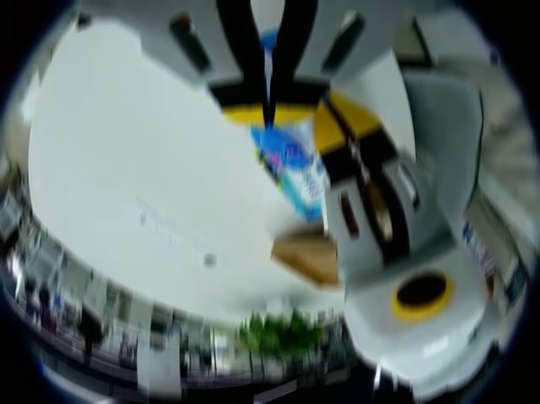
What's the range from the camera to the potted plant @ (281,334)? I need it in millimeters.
Approx. 553 mm.
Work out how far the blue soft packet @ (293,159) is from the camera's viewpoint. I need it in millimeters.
Approx. 128 mm.
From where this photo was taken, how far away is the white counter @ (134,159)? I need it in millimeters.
Approx. 237 mm.
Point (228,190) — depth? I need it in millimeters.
Approx. 311 mm.
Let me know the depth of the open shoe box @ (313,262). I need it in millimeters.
Approx. 458 mm.
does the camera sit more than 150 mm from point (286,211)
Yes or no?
Yes.
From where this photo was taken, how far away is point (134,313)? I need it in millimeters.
Approx. 1711 mm.
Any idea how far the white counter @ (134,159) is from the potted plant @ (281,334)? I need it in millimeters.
Approx. 720 mm.
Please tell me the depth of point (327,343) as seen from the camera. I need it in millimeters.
Approx. 4331 mm.
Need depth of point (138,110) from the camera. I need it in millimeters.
Approx. 187 mm.
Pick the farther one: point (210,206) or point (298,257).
Point (298,257).
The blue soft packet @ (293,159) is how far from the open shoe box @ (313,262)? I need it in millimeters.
Approx. 394 mm.
